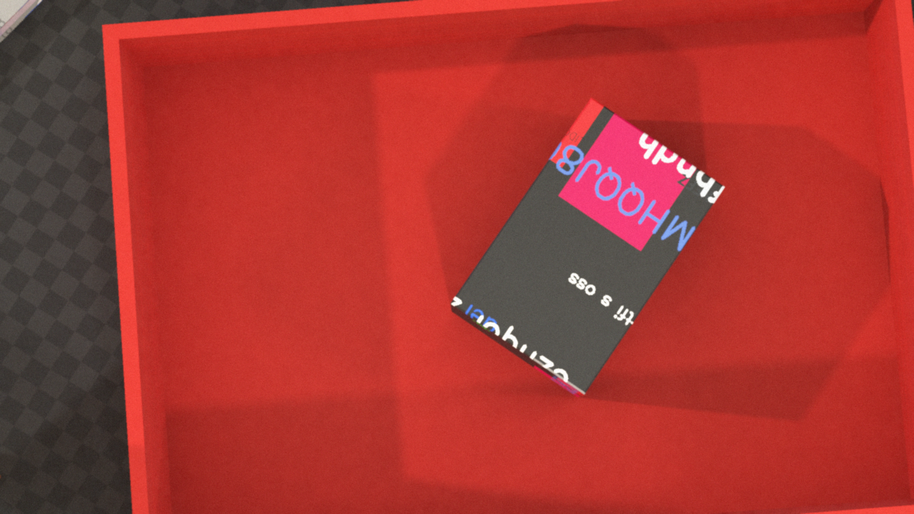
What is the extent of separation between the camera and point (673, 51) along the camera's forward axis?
3.344 feet

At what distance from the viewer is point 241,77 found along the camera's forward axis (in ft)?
3.345

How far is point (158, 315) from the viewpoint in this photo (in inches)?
39.66

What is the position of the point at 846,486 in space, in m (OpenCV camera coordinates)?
(0.193, 0.114, 0.999)

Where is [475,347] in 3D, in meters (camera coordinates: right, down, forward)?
(0.009, 0.045, 1.006)

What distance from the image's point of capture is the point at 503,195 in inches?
39.89

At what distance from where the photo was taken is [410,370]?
1.006 metres

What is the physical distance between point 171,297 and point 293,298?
61mm

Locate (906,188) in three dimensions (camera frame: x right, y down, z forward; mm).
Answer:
(213, -32, 955)

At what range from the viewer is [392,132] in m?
1.017

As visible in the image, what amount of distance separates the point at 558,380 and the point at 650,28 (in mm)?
188

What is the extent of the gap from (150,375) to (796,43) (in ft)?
1.189

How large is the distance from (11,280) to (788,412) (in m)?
0.394

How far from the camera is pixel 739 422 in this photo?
1.002 metres

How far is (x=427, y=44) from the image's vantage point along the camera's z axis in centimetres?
101.9

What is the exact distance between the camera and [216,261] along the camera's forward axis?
1.011m

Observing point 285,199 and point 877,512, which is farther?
point 285,199

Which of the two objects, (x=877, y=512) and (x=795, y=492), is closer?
(x=877, y=512)

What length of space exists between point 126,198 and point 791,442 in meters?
0.347

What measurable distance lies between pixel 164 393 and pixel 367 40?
20.3 cm
